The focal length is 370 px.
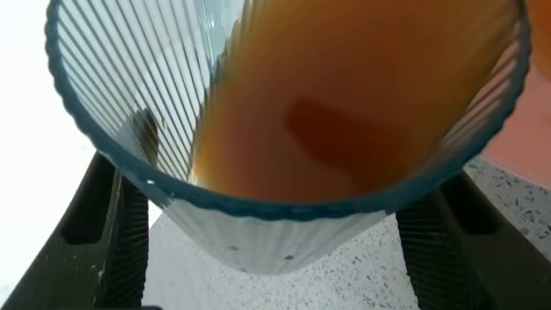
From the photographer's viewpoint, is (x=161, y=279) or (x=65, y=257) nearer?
(x=65, y=257)

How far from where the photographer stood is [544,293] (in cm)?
7.3

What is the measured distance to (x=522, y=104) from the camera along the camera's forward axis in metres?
0.161

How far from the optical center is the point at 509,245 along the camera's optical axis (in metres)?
0.081

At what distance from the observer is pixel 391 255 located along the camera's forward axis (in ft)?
0.862

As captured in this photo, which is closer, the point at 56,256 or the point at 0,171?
the point at 56,256

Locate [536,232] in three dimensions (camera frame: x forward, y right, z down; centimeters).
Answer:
(19.5, 12.6, 3.7)

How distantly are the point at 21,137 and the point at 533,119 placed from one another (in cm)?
35.9

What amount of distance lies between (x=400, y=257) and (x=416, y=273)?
165 mm

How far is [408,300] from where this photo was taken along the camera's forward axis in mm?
257

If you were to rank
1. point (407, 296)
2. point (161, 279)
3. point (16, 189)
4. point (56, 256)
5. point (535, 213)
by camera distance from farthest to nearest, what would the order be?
1. point (161, 279)
2. point (16, 189)
3. point (407, 296)
4. point (535, 213)
5. point (56, 256)

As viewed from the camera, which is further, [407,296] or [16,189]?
[16,189]

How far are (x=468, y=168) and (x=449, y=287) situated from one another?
146 mm

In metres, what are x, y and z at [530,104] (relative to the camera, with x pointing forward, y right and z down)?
(0.160, 0.103, -0.021)

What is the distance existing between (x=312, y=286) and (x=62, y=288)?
0.290 metres

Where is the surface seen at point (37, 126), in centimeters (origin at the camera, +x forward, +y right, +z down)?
(30.0, -20.8, -2.5)

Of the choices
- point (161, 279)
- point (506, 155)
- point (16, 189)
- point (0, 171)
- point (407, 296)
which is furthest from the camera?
point (161, 279)

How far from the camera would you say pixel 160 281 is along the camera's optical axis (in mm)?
661

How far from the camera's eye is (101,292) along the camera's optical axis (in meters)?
0.067

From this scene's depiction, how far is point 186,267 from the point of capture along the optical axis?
1.815ft

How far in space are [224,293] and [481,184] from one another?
0.347m

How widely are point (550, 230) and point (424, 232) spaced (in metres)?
0.133

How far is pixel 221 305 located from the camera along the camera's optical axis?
479mm
